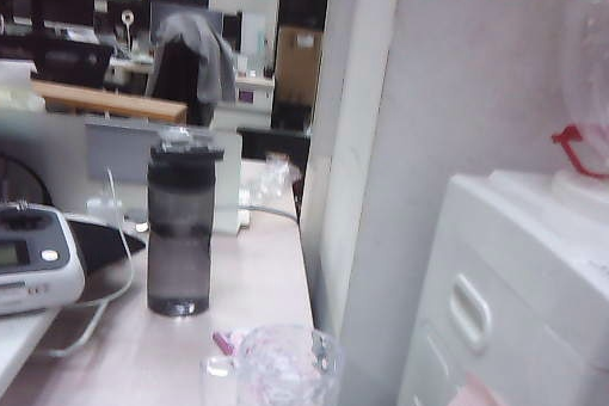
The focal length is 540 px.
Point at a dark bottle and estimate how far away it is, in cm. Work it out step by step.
Position in the image: (180, 168)
Edge pixels: (170, 315), (188, 130)
Size in pixels = √((188 - 170)² + (315 - 130)²) = 186 px
Physical size ≈ 20.8 cm
Distance from the camera = focal length · physical size / size in pixels = 540 · 20.8 / 186 = 60.4 cm
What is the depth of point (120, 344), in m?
0.556
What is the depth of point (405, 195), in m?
0.564
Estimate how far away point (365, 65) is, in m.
0.622
